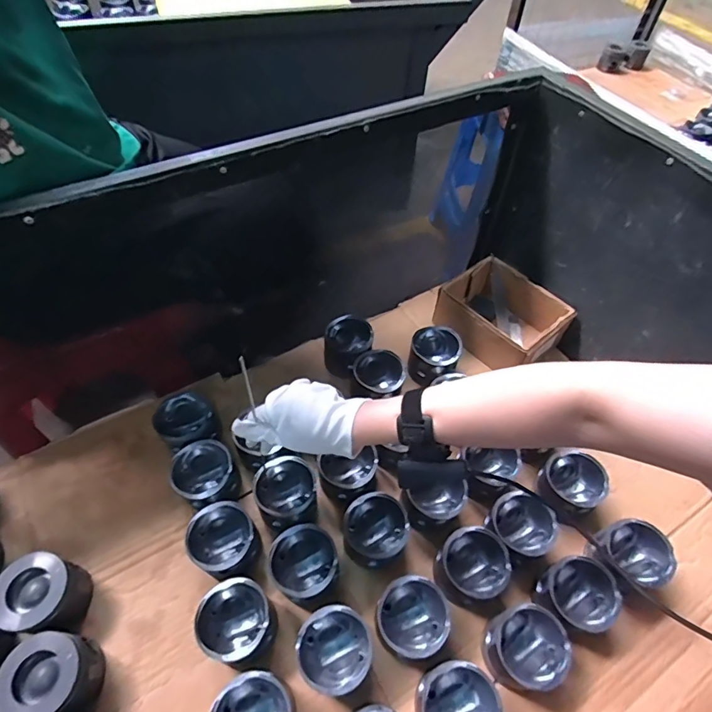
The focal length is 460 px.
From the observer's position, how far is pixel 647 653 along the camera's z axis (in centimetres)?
57.9

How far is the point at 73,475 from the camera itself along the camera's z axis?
70.0cm

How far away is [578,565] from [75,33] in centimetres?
109.9

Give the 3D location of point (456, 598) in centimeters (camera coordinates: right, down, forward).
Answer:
(13.3, 32.2, 61.0)

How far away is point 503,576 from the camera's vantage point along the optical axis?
1.893 ft

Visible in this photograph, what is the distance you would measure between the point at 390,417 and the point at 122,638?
46.7 centimetres

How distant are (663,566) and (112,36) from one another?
3.743 feet

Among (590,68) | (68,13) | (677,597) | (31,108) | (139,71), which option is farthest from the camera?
(590,68)

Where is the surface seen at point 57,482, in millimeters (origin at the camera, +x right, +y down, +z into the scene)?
(-449, 190, 692)

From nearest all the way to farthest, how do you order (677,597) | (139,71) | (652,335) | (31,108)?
(31,108)
(677,597)
(652,335)
(139,71)

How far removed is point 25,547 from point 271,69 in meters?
0.85

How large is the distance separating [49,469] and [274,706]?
473 mm

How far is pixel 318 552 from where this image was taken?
0.61 meters

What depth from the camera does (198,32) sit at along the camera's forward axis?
76.0cm

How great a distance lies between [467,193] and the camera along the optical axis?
4.437 feet

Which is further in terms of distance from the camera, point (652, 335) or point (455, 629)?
point (652, 335)

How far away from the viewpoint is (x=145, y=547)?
649 mm

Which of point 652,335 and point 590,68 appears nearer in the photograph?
point 652,335

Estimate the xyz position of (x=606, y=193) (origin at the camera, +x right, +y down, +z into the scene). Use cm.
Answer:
(35.9, -23.2, 65.9)

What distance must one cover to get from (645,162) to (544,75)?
0.21m

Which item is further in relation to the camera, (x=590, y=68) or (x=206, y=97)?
(x=590, y=68)

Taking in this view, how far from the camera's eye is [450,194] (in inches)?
52.03

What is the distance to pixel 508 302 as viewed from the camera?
90.8 centimetres
